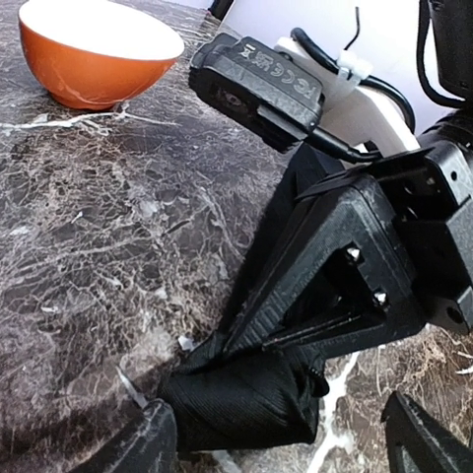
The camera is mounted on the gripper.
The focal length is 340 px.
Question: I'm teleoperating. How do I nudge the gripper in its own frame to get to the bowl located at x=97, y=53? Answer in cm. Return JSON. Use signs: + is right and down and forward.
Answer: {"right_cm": -9.5, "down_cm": -11.7, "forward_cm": 10.5}

